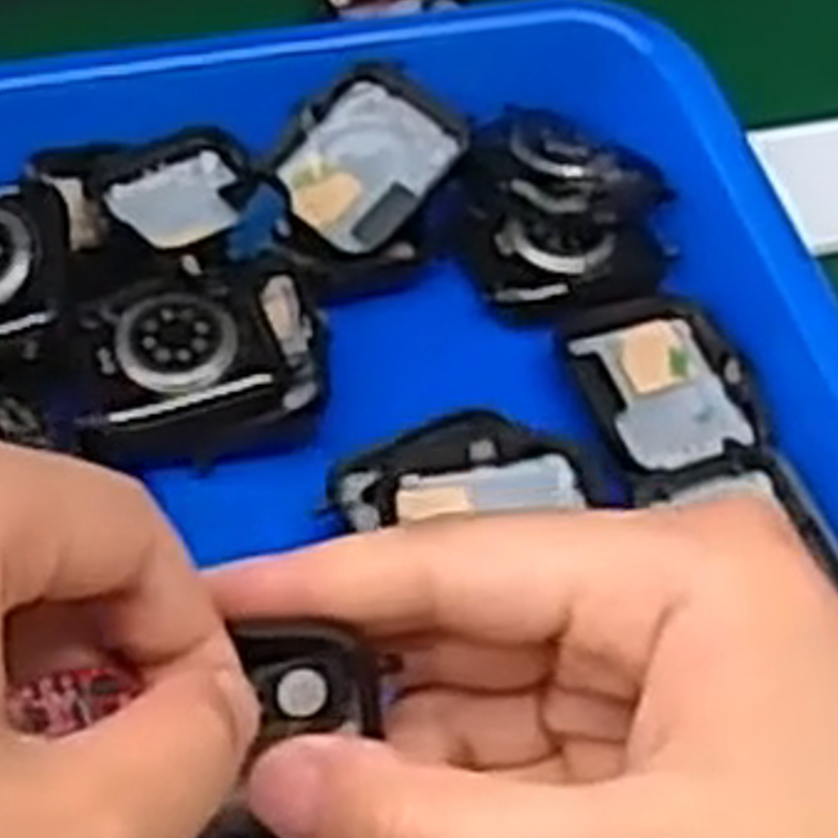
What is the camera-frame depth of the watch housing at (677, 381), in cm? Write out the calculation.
Edge pixels: (618, 308), (696, 479)
Actual size across the line of sight ~ 3.9 cm
Size in the image = sqrt((696 - 618)**2 + (479 - 308)**2) = 188 px
Focal length ~ 1880 px
Depth = focal length * actual size / size in the image = 1880 * 3.9 / 188 = 39.0 cm
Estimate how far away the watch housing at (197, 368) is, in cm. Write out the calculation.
Edge pixels: (77, 366), (326, 366)
Actual size across the line of sight ~ 5.1 cm
Size in the image = 326 - 77 = 249 px
Depth = focal length * actual size / size in the image = 1880 * 5.1 / 249 = 38.5 cm
